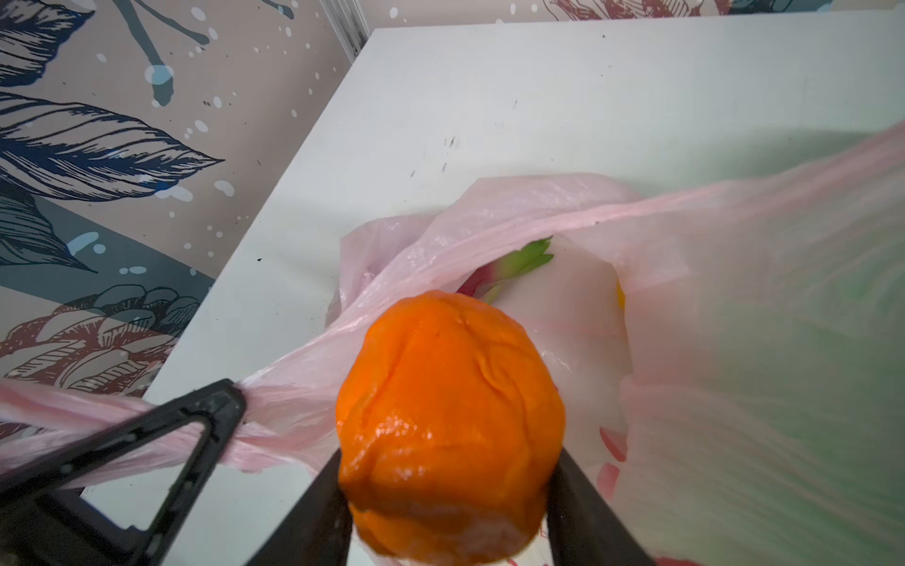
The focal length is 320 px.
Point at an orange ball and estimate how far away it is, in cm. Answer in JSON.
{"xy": [450, 413], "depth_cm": 7.4}
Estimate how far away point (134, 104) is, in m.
0.354
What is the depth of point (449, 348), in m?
0.082
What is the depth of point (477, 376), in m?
0.079
